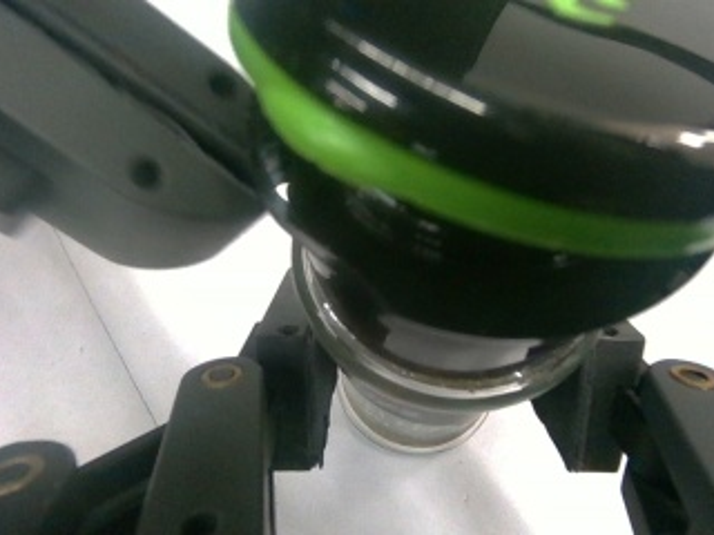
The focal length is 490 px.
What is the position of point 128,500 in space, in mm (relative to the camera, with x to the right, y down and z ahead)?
(-27, 27, 58)

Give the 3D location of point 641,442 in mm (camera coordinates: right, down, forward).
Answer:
(41, 25, 67)

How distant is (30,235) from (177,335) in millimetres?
62

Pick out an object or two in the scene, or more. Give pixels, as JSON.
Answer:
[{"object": "bottle", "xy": [413, 420]}]

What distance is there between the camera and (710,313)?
137 millimetres

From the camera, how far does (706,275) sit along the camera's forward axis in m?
0.142

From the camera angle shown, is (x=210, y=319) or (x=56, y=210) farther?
(x=210, y=319)

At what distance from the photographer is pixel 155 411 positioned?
0.132 m

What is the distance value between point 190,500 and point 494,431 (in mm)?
96

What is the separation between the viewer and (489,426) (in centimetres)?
12.6

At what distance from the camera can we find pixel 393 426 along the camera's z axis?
96 mm

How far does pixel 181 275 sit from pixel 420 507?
0.094 metres

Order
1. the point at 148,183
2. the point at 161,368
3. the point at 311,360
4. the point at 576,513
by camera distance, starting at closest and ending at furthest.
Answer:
the point at 148,183, the point at 311,360, the point at 576,513, the point at 161,368

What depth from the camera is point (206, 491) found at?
4.8cm

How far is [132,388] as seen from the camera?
135 mm

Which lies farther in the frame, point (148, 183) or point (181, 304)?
point (181, 304)

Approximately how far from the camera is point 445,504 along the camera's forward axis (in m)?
0.118
